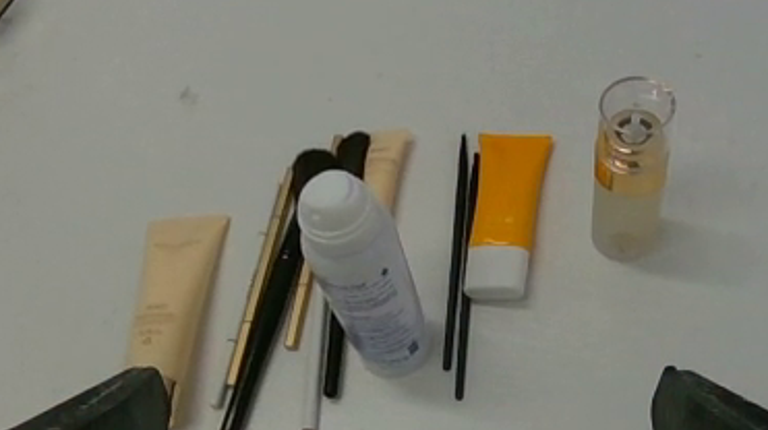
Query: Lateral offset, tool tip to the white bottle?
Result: left 1.8 cm
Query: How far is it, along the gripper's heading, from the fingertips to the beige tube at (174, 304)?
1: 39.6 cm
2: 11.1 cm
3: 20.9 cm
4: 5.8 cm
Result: 3
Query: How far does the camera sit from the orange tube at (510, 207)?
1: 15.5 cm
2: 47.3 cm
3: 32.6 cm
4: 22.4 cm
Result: 2
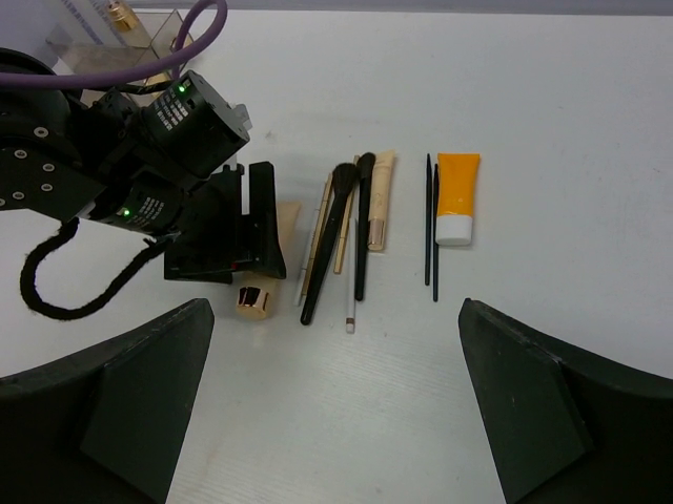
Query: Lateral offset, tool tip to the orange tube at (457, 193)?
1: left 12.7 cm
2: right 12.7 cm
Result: 2
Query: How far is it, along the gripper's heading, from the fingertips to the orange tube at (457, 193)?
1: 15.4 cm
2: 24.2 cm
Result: 2
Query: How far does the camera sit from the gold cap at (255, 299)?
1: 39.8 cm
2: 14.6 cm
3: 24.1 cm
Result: 1
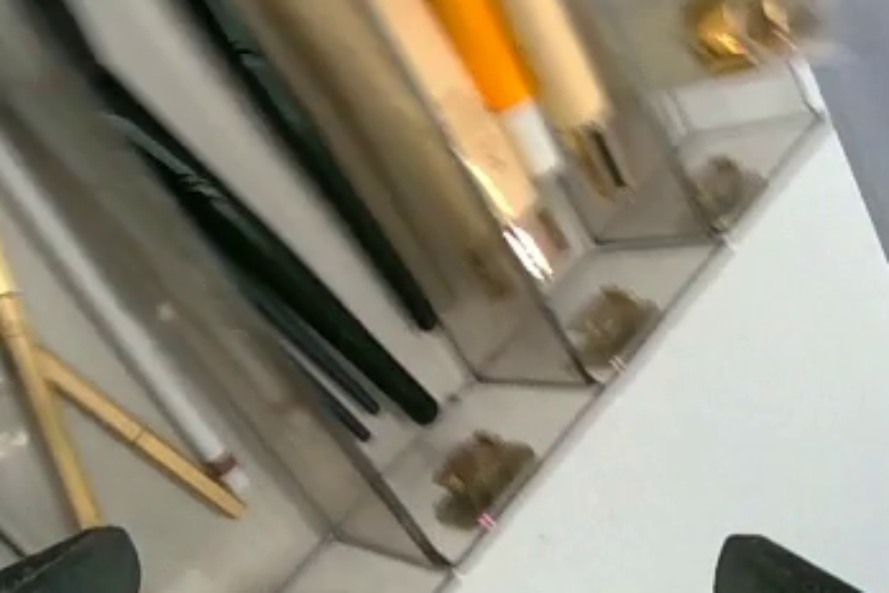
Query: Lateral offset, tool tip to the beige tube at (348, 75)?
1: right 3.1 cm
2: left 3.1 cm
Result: 2
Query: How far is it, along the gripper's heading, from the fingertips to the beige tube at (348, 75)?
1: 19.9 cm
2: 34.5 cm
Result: 1
